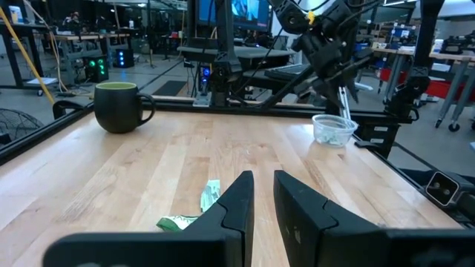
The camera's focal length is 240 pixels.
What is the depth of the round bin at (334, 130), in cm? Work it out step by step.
Real span ≈ 9.1 cm
Edges: (313, 126), (352, 133)
Span in pixels = √((352 − 313)² + (133 − 126)²) = 40 px
Depth = focal length × real span / span in pixels = 240 × 9.1 / 40 = 54.6 cm
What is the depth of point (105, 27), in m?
3.928
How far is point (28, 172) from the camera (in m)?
0.391
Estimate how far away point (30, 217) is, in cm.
30.5
